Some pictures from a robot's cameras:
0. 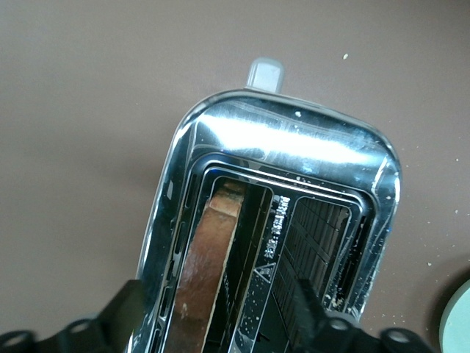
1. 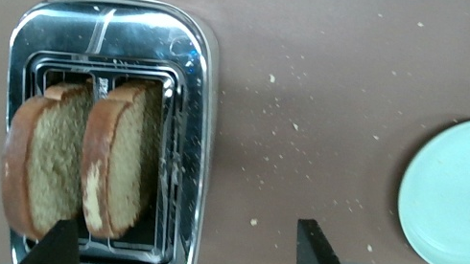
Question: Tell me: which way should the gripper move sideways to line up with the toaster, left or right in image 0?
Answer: right

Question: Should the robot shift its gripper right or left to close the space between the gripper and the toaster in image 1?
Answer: left

